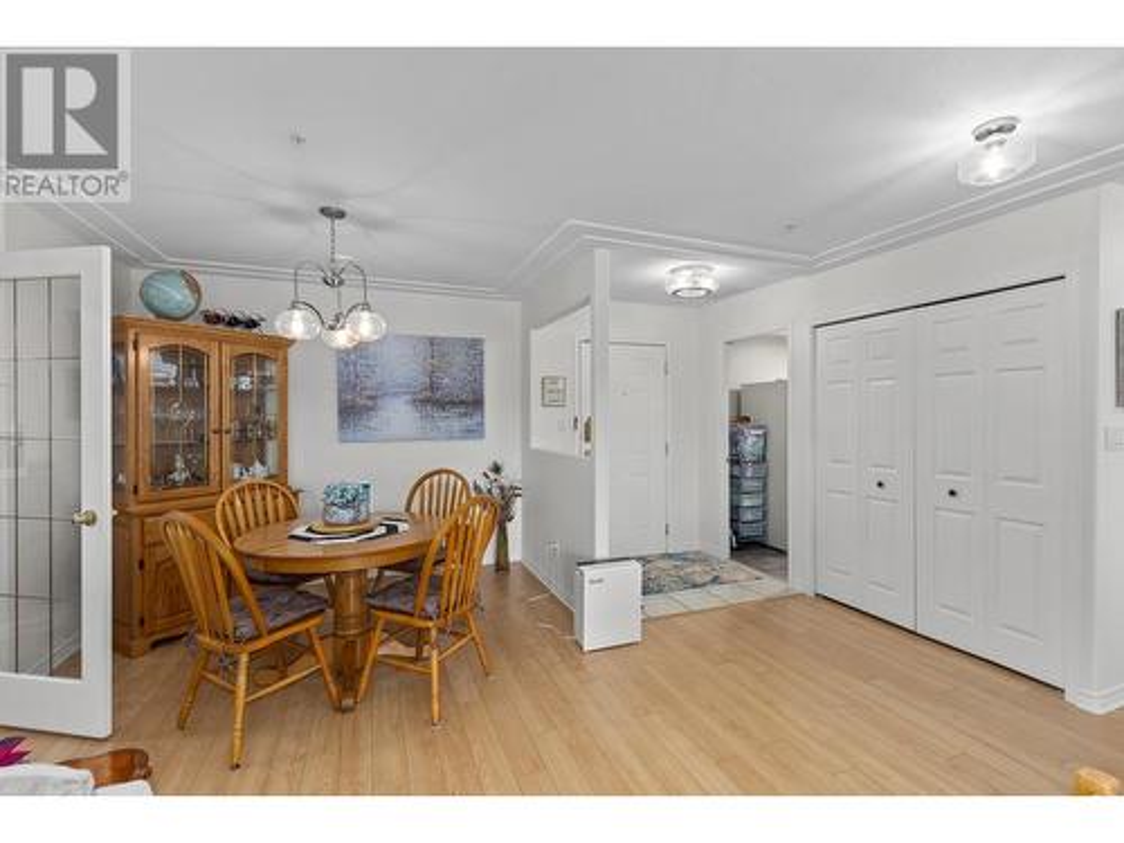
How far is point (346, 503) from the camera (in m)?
2.623
